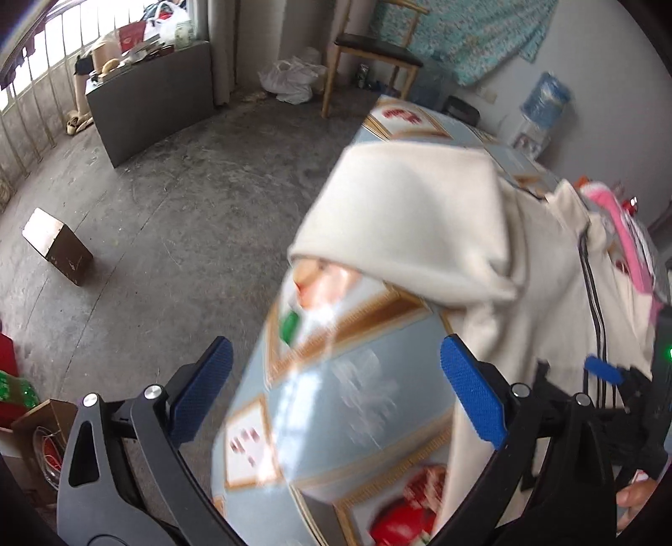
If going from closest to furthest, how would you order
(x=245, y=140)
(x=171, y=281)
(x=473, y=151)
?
(x=473, y=151) < (x=171, y=281) < (x=245, y=140)

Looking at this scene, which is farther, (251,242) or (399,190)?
(251,242)

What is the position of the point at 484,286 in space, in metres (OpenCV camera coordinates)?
(0.126, 0.016, 0.196)

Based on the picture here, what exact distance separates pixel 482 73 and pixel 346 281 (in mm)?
1845

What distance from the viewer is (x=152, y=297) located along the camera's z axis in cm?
59.5

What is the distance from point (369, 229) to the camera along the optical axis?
227 mm

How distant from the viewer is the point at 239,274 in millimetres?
686

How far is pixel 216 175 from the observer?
839 mm

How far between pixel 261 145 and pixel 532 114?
167.4cm

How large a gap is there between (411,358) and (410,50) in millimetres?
1802

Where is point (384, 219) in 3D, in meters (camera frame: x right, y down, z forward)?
(0.043, -0.044, 0.232)

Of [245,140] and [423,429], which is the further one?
[245,140]

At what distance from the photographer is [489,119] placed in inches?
55.72

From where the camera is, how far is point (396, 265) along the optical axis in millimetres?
206

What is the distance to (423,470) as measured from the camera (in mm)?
131

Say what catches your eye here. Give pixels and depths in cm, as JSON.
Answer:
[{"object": "worktop", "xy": [336, 403], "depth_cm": 15.2}, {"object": "sleeve", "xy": [403, 219], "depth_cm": 23.4}]

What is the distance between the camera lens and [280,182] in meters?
0.88

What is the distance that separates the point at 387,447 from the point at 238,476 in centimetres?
11.3
